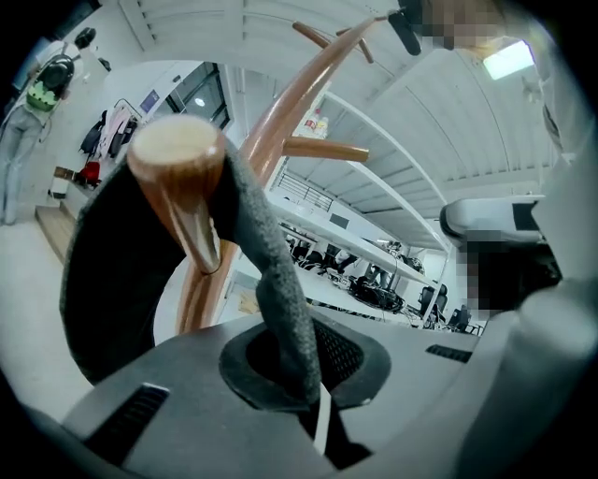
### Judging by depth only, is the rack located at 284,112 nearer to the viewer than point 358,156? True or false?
True.

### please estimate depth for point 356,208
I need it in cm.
139.4

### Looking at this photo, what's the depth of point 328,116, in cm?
87.4

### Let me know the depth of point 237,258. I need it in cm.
64.1

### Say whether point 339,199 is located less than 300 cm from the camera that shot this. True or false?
True.

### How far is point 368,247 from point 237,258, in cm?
73.2

